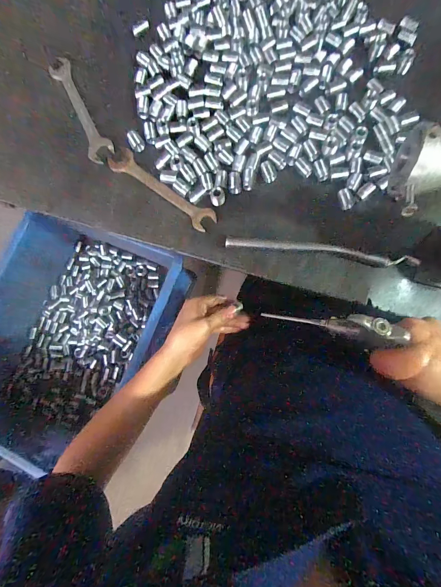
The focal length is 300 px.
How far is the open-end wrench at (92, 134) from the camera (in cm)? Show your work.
Opposite edges: (57, 57), (105, 161)
Physical span parallel to the image plane ≈ 16.6 cm
Span in the image = √((105 − 57)² + (161 − 57)²) = 115 px
Depth = focal length × physical span / span in the image = 300 × 16.6 / 115 = 43.3 cm
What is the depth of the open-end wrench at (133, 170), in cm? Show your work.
Opposite edges: (116, 151), (216, 223)
Physical span parallel to the image plane ≈ 16.8 cm
Span in the image = √((216 − 116)² + (223 − 151)²) = 123 px
Depth = focal length × physical span / span in the image = 300 × 16.8 / 123 = 41.0 cm
